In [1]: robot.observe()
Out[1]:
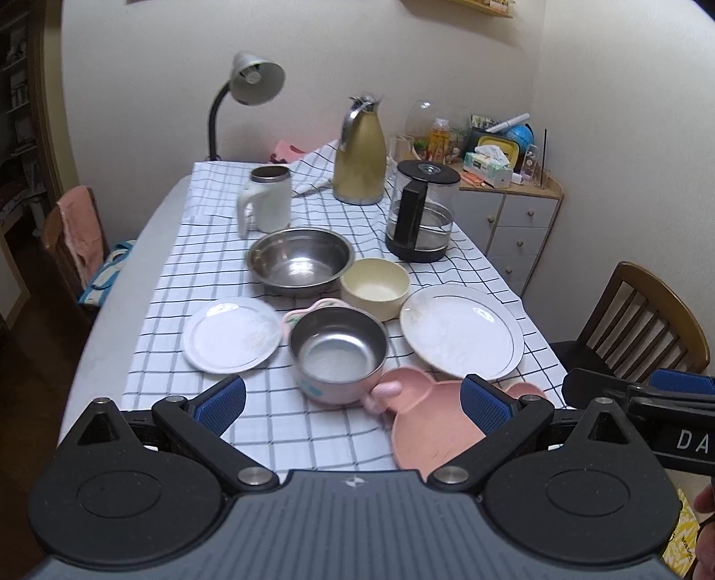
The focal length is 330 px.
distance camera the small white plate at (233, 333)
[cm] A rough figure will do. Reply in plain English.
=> The camera sees the small white plate at (233, 333) at a depth of 47 cm.
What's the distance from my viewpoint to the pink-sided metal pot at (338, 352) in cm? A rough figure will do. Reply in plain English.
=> The pink-sided metal pot at (338, 352) lies at roughly 44 cm from the camera.
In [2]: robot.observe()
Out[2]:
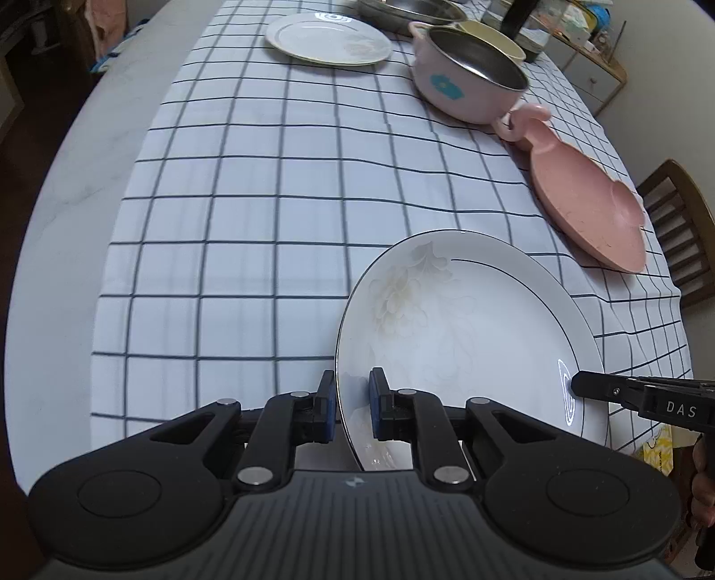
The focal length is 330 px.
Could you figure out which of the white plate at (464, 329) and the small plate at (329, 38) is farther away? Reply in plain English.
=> From the camera's viewpoint, the farther of the white plate at (464, 329) and the small plate at (329, 38) is the small plate.
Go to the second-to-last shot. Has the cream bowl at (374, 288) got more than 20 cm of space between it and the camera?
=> yep
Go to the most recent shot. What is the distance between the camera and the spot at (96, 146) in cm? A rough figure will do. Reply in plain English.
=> The distance between the lens and the spot at (96, 146) is 21 cm.
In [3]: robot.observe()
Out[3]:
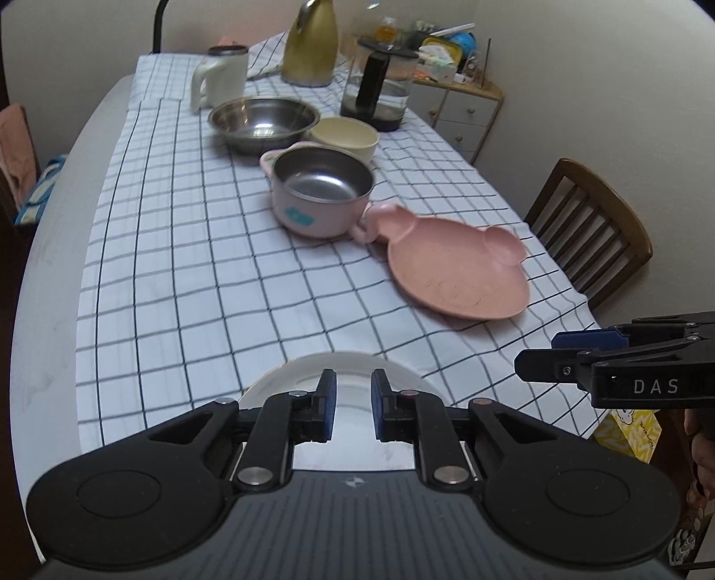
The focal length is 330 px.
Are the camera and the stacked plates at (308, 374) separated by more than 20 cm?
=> yep
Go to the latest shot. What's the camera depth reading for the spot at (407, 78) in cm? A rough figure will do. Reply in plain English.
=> The distance between the lens and the spot at (407, 78) is 55 cm.
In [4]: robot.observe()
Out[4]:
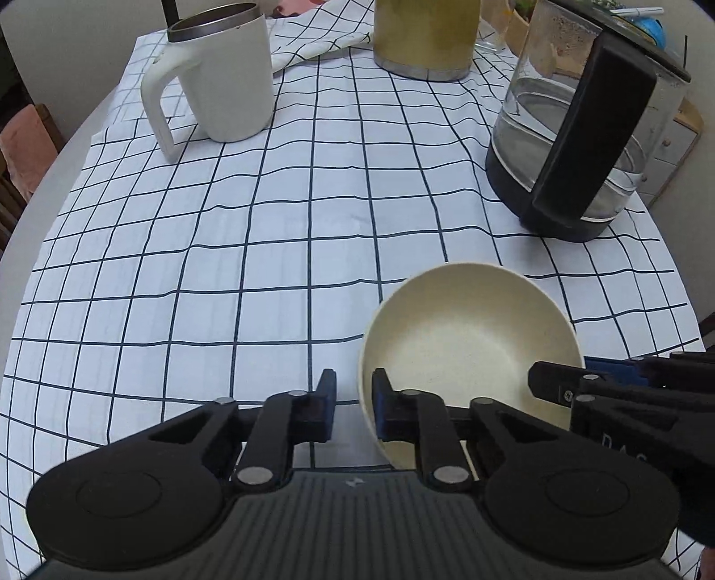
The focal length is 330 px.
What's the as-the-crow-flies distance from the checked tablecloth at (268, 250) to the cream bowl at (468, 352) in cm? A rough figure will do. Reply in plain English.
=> As the crow flies, the checked tablecloth at (268, 250) to the cream bowl at (468, 352) is 15 cm.
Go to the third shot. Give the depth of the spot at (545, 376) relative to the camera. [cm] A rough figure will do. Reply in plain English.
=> The depth of the spot at (545, 376) is 18 cm.
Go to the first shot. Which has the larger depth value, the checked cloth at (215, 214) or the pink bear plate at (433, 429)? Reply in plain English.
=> Depth comparison of the checked cloth at (215, 214) and the pink bear plate at (433, 429): the farther is the checked cloth.
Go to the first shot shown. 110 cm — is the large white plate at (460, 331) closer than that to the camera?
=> yep
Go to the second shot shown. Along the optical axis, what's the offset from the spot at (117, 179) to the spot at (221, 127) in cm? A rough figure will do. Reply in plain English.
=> Seen from the camera, the spot at (221, 127) lies further off than the spot at (117, 179) by about 4 cm.
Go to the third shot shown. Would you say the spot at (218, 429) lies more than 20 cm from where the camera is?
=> nope
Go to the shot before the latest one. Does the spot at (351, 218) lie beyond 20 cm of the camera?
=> yep
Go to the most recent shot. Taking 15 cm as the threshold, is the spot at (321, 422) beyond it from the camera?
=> nope
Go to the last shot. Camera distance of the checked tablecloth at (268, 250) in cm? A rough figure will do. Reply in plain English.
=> The range from the camera to the checked tablecloth at (268, 250) is 23 cm.
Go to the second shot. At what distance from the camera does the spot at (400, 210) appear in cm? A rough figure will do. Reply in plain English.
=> The spot at (400, 210) lies at roughly 24 cm from the camera.
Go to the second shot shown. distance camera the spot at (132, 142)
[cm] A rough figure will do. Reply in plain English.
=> The z-distance from the camera to the spot at (132, 142) is 22 cm.
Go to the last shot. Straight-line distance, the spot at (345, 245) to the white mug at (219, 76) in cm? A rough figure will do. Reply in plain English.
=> The vector from the spot at (345, 245) to the white mug at (219, 76) has a length of 19 cm.
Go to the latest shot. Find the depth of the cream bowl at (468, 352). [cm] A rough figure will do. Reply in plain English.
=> Measured from the camera, the cream bowl at (468, 352) is 18 cm away.
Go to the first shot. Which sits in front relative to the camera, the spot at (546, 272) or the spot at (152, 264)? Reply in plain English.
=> Of the spot at (546, 272) and the spot at (152, 264), nearest the camera position is the spot at (152, 264).
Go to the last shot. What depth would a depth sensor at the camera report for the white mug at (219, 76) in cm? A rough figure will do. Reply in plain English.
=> Relative to the camera, the white mug at (219, 76) sits at a depth of 22 cm.
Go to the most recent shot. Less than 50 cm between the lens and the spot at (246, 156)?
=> yep
